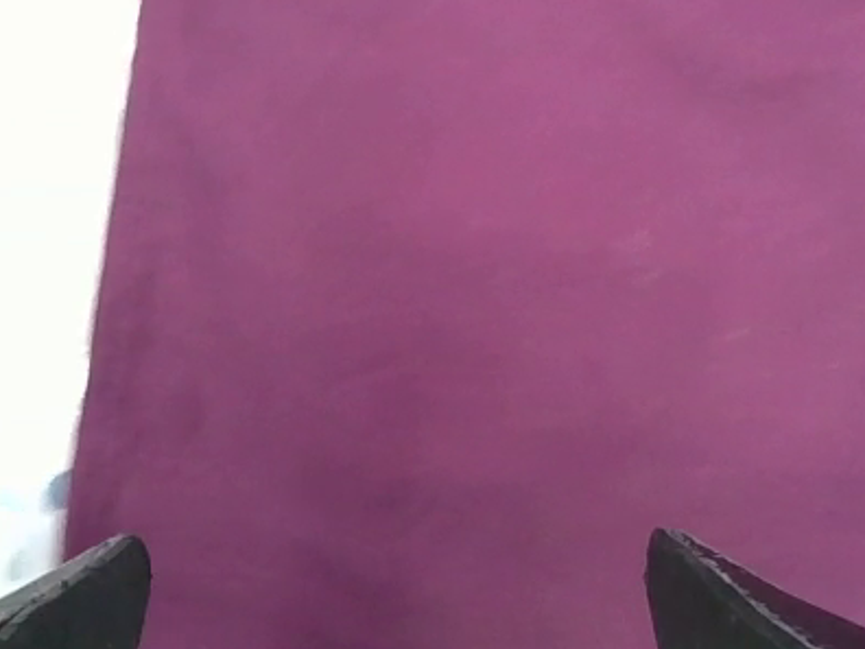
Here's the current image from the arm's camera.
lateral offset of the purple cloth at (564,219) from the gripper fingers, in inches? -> right 1.5 inches
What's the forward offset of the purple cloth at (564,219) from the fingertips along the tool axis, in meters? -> 0.098 meters
